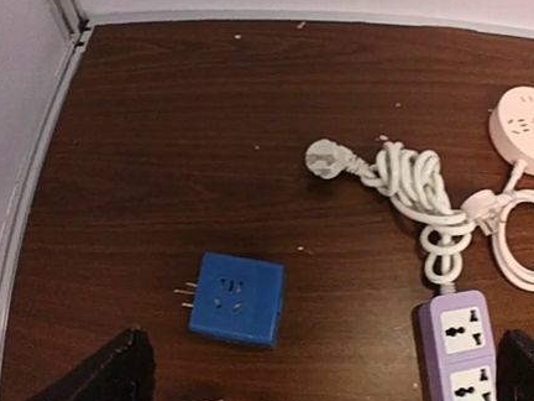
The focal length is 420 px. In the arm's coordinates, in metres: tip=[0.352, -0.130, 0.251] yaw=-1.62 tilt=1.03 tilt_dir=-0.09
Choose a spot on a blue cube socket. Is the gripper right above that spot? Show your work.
Blue cube socket: at (237, 308)
Where the gripper would land: (303, 381)
Error right in the image ~ -0.047 m
Error up in the image ~ 0.048 m
Image right, in the arm's axes = (cos(yaw), sin(yaw)) = (cos(-1.62), sin(-1.62)) = (-0.049, -0.999)
Image up, in the arm's axes = (-sin(yaw), cos(yaw)) = (0.999, -0.049)
Move = error right * image right + error up * image up = -0.047 * (-0.049, -0.999) + 0.048 * (0.999, -0.049) = (0.050, 0.045) m
Target = tip + move = (0.352, -0.130) + (0.050, 0.045) = (0.402, -0.085) m
Length of the move = sqrt(0.050**2 + 0.045**2) = 0.067 m
Lined up (within 0.02 m)? 0.067 >= 0.02, so no
